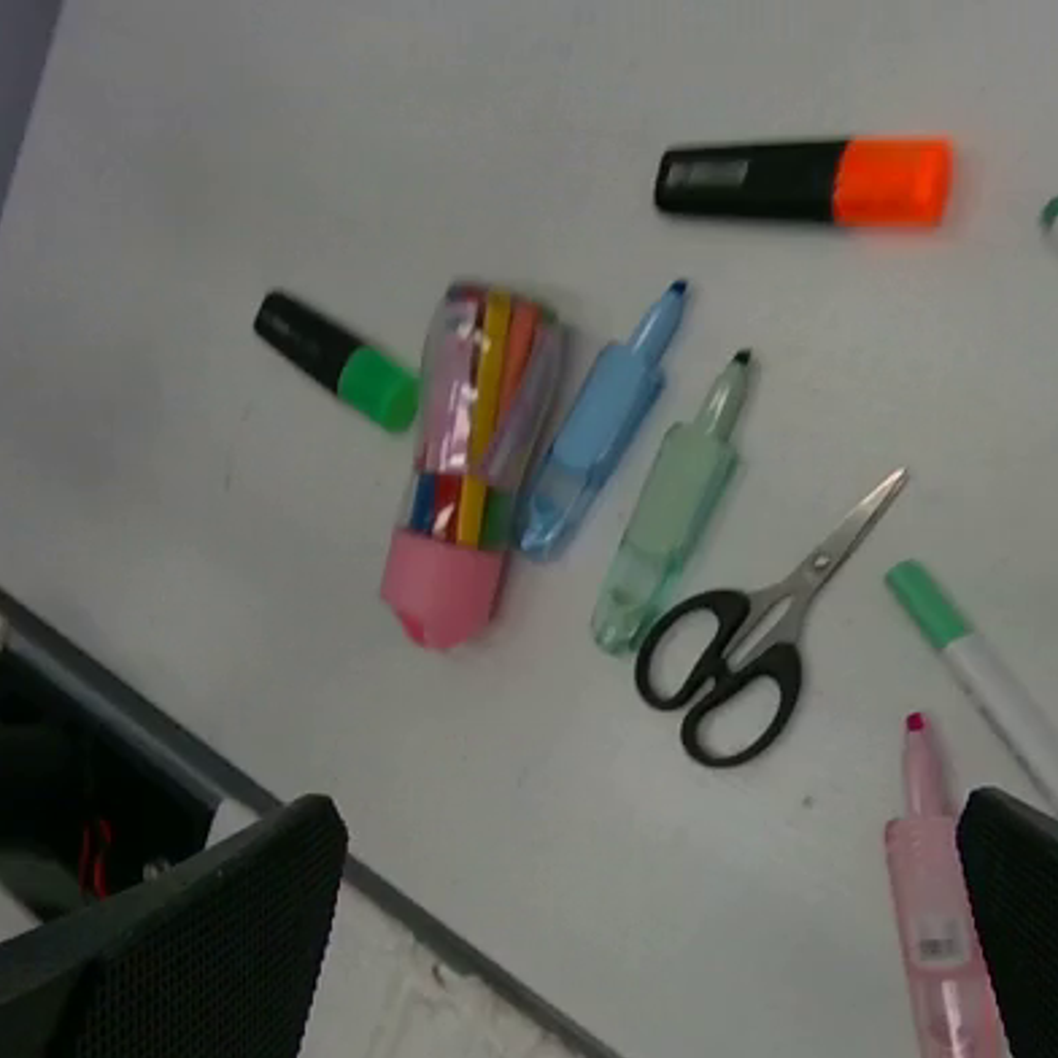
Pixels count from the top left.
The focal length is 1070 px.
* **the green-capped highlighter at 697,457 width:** 2.5 cm
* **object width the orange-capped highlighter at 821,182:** 2.4 cm
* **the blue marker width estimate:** 2.4 cm
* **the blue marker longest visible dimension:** 11.1 cm
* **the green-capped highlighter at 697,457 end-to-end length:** 11.3 cm
